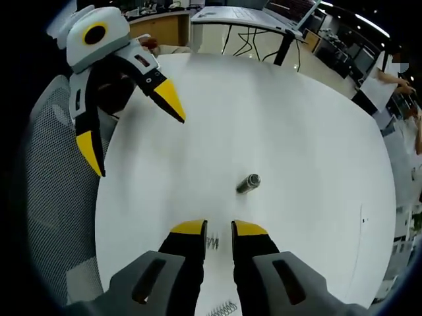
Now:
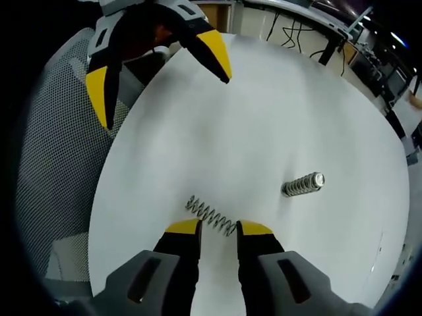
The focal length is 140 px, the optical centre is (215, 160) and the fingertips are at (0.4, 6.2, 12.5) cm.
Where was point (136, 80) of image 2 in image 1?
[110, 117]
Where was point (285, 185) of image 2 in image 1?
[237, 186]
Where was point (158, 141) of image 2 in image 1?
[138, 169]
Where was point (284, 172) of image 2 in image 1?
[238, 175]
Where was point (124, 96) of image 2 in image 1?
[104, 134]
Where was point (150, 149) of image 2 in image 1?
[133, 177]
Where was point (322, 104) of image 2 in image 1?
[273, 106]
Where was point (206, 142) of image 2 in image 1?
[174, 163]
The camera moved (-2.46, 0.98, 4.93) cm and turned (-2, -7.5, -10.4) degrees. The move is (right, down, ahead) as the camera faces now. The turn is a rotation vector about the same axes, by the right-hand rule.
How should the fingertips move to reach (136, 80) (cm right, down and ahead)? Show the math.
Match in image 1: (110, 117)
Lens distortion: too large to triangulate
Estimated depth ≈ 17.9 cm
Right of the camera ≈ -13.3 cm
Down from the camera ≈ -13.5 cm
From the fingertips = (right, down, depth) − fingertips = (-13.3, -13.5, 17.9) − (0.4, 6.2, 12.5) = (-13.7, -19.7, 5.4) cm
Between the fingers? no
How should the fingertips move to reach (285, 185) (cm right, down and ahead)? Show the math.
Match in image 1: (237, 186)
Lens distortion: too large to triangulate
Estimated depth ≈ 13.9 cm
Right of the camera ≈ 7.7 cm
Down from the camera ≈ 2.7 cm
From the fingertips = (right, down, depth) − fingertips = (7.7, 2.7, 13.9) − (0.4, 6.2, 12.5) = (7.3, -3.5, 1.4) cm
Between the fingers? no
